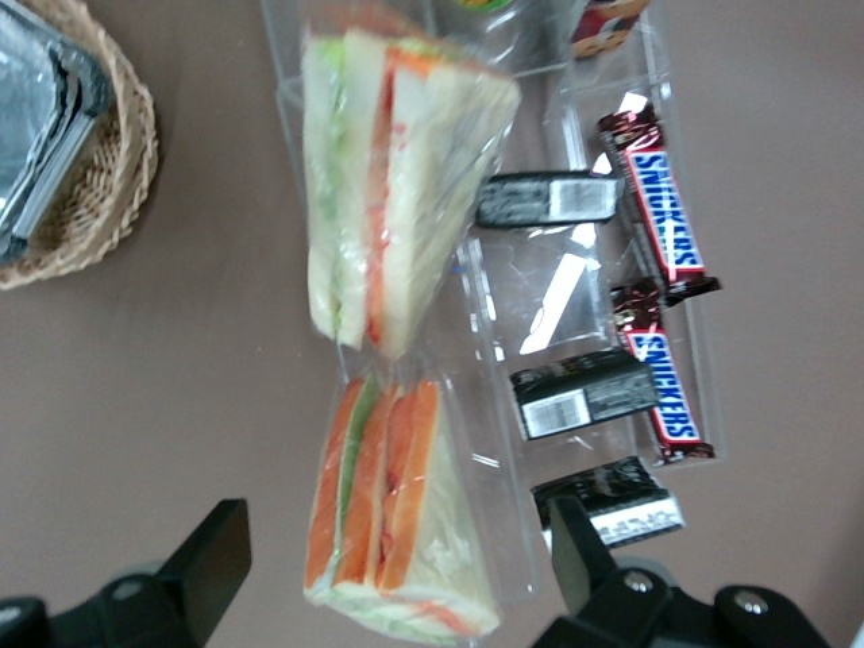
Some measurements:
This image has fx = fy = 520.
Which way is the sandwich located at (386, 519) from the fingertips, left or right, and how far?
-> Left: 0.009 m.
how far ahead along the gripper direction is the sandwich located at (386, 519)
A) 0.032 m
B) 0.135 m
C) 0.066 m
D) 0.277 m
-> A
